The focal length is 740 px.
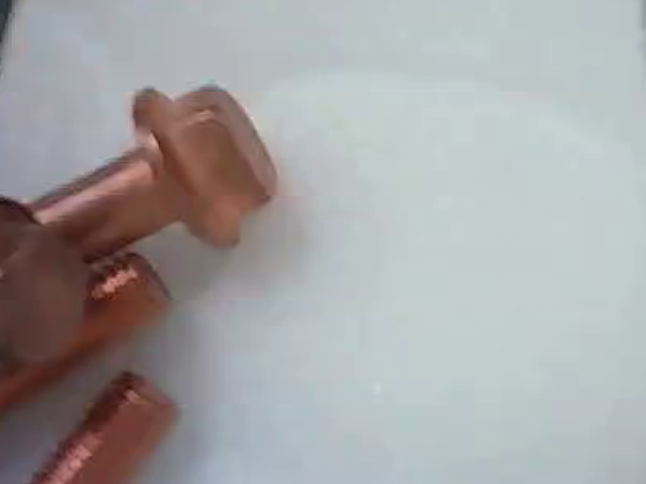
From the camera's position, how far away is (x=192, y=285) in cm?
22.3

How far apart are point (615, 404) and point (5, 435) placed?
0.588 feet

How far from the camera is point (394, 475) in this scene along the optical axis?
21.6 cm

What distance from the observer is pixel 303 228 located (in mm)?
219

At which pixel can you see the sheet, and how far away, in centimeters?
(529,394), 21.0 centimeters

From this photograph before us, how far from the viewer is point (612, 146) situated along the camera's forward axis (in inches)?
8.07

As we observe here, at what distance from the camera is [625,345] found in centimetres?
20.6

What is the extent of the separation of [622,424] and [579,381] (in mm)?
17

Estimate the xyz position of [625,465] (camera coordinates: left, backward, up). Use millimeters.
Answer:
(-87, -207, -65)

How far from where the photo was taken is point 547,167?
208 mm

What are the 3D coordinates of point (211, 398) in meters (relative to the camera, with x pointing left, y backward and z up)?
(0.033, -0.223, -0.046)

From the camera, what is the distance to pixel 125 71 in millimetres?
224

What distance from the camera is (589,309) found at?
207 mm

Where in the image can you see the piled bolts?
[53,282]

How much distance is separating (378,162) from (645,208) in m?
0.078

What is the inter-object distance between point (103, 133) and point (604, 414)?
16.8cm
